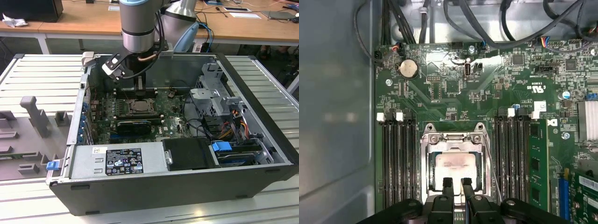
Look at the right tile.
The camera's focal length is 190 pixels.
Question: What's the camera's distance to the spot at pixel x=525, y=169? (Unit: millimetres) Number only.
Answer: 197

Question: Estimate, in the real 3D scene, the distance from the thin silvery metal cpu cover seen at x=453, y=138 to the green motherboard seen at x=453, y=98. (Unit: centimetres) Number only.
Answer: 4.4

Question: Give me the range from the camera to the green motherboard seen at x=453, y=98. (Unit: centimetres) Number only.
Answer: 20.8

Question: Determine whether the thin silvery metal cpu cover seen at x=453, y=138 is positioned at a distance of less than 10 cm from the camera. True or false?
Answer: false

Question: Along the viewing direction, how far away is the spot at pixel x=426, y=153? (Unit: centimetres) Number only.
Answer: 20.4

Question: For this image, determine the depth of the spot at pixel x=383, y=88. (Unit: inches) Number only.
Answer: 8.3

